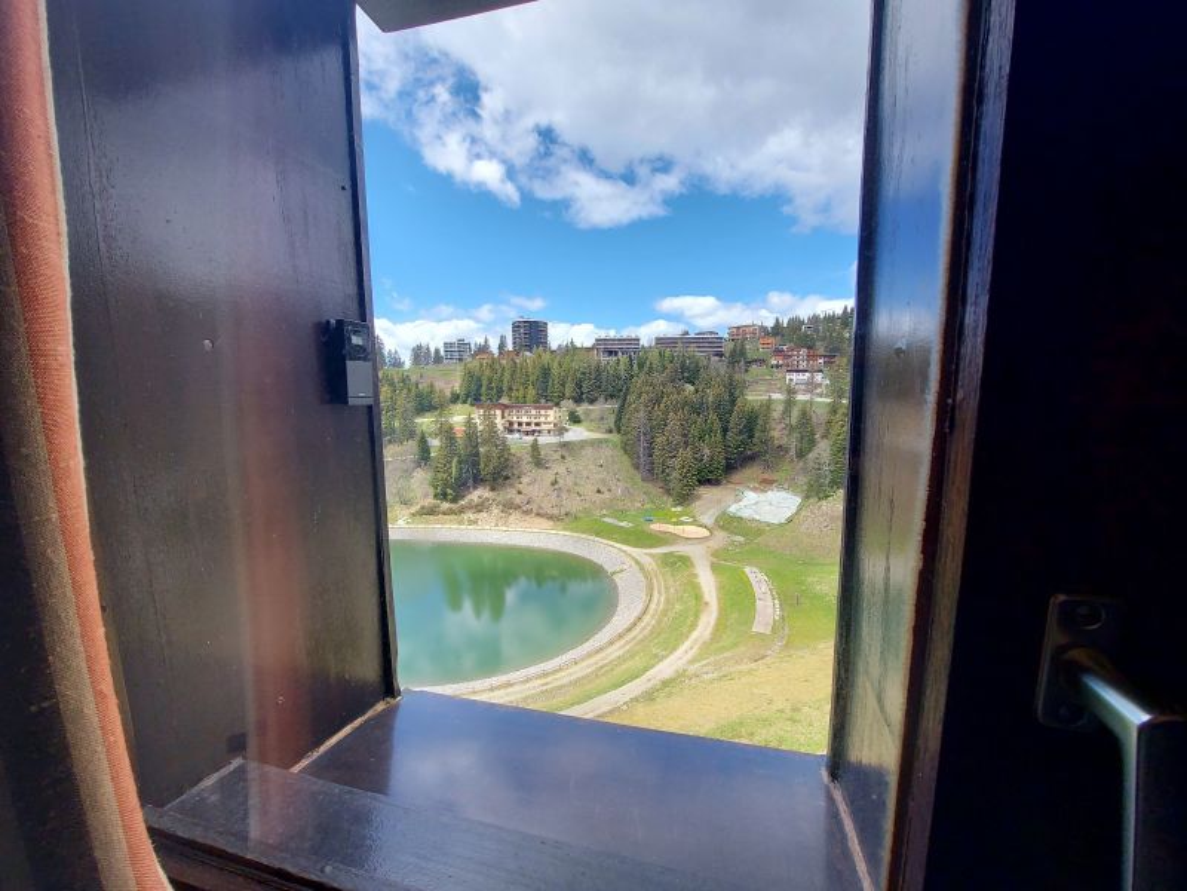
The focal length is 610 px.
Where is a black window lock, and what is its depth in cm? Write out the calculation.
Pixel: (350, 363)
Edges: (344, 320), (355, 404)
Apparent size = sqrt((355 - 344)^2 + (404 - 320)^2) = 85 px
Physical size ≈ 7.5 cm
Depth = focal length * physical size / apparent size = 610 * 7.5 / 85 = 53.8 cm
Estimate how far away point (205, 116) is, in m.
0.463
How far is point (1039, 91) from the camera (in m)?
0.321
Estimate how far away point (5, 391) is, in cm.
31.6
